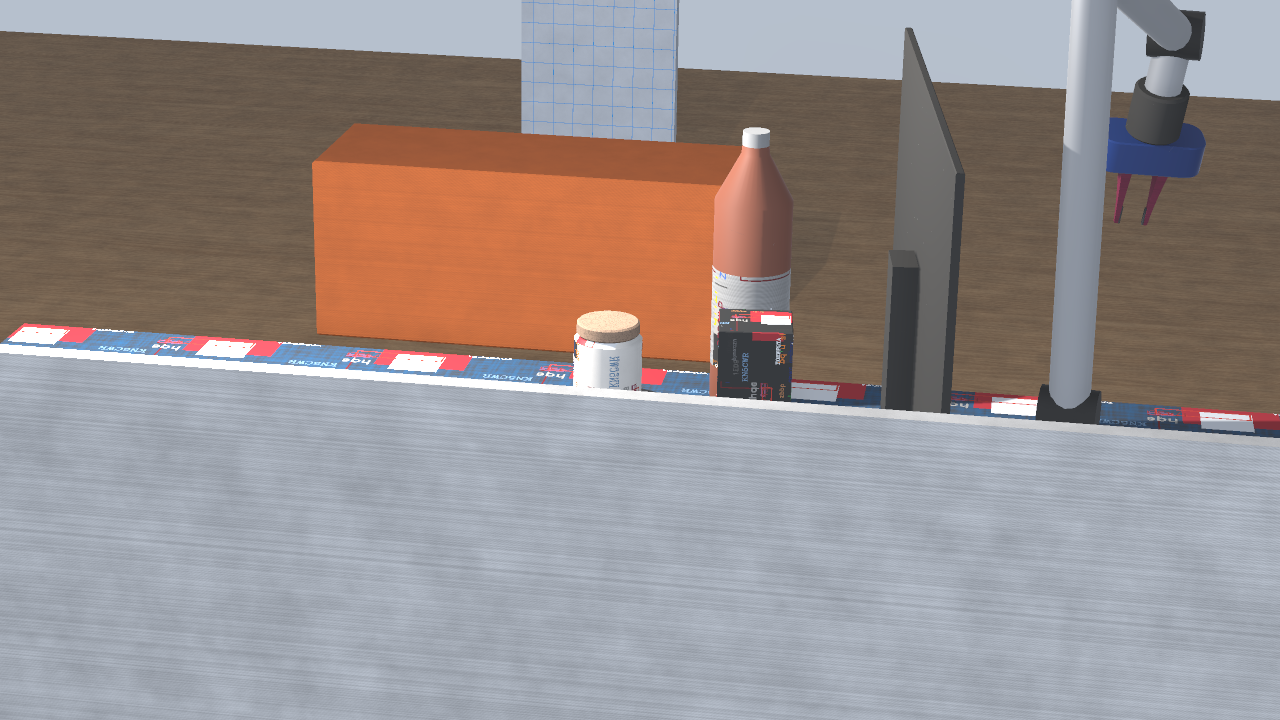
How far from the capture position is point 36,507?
2.184m

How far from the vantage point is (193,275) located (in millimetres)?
5305

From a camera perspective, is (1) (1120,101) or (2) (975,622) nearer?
(2) (975,622)

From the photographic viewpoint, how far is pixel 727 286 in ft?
9.205

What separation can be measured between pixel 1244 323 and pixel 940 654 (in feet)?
10.522

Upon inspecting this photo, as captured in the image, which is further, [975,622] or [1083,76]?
[1083,76]

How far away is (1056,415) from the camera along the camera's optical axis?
2560 millimetres

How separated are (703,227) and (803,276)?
65.4 centimetres

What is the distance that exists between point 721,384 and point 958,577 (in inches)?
19.72

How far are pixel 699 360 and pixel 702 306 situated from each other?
11.0cm

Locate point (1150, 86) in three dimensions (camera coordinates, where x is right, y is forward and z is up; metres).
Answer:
(0.586, 2.889, 0.314)

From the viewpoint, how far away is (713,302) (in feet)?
9.304

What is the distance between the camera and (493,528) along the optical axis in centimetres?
212.0

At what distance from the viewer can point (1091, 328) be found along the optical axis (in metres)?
2.522

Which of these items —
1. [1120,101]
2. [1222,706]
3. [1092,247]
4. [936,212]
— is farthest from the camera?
[1120,101]

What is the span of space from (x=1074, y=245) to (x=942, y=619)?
1.772ft

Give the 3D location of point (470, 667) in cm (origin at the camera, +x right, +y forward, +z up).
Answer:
(-14.6, 216.8, -26.5)

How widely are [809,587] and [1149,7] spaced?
0.818 meters

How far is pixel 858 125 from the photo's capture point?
657.5 cm

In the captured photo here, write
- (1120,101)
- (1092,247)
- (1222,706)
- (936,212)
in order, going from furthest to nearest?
1. (1120,101)
2. (1092,247)
3. (936,212)
4. (1222,706)

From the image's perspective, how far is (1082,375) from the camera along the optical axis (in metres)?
2.541

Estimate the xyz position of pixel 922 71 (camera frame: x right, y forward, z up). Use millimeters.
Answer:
(278, 2476, 284)
